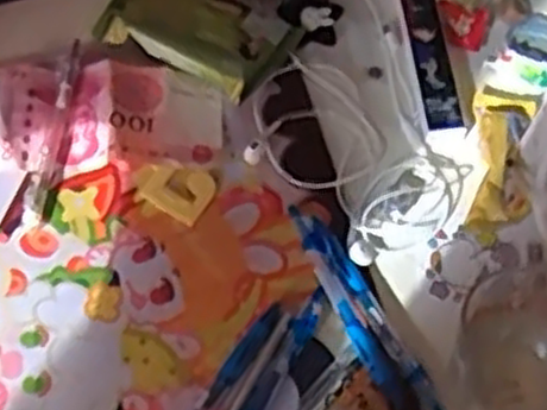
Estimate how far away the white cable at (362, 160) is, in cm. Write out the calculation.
Edges: (291, 56), (416, 244)
Physical size ≈ 14.6 cm
Size in the image = √((416 − 291)² + (244 − 56)²) = 226 px
Focal length ≈ 920 px
Depth = focal length × physical size ÷ size in the image = 920 × 14.6 ÷ 226 = 59.4 cm
